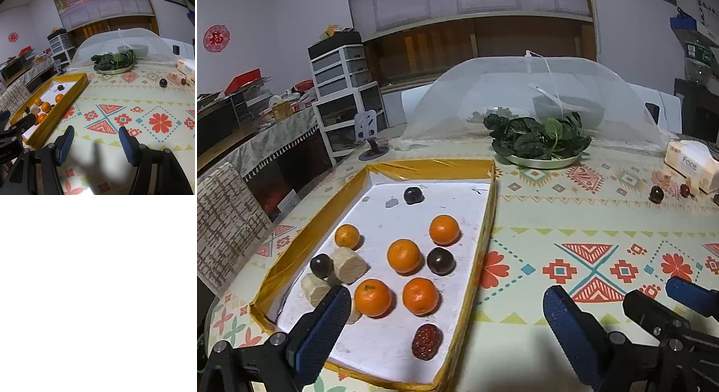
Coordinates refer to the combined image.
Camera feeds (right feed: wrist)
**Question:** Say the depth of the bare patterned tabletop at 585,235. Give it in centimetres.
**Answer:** 25.7 centimetres.

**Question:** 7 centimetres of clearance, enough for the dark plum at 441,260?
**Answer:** Yes.

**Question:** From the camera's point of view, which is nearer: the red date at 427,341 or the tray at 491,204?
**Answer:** The red date.

